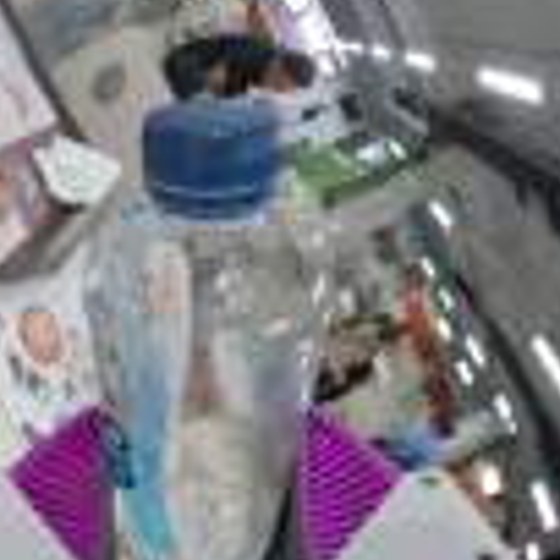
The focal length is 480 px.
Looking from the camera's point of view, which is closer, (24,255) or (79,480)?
(79,480)

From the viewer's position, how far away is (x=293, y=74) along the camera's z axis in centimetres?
245.3

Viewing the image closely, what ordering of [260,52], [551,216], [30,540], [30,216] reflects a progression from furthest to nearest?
[551,216], [260,52], [30,216], [30,540]

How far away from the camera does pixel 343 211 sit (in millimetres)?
6617

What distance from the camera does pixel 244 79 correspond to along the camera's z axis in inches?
97.74

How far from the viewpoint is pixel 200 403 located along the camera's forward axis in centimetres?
9.4

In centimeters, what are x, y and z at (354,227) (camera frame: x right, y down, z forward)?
(106.3, -72.0, 674.7)

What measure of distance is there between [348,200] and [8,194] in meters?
6.375

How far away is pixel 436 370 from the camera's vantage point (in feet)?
25.652

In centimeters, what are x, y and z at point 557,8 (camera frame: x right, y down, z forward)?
(238.7, -207.5, 293.8)

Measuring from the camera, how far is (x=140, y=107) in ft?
2.248

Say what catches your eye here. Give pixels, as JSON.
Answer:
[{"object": "clear plastic water bottle", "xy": [200, 354]}]

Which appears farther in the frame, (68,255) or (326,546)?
(68,255)

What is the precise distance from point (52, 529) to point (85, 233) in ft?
1.436

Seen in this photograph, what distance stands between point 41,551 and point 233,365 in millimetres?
51

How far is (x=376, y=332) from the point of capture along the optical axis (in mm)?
4843

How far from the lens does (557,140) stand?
4.080 m
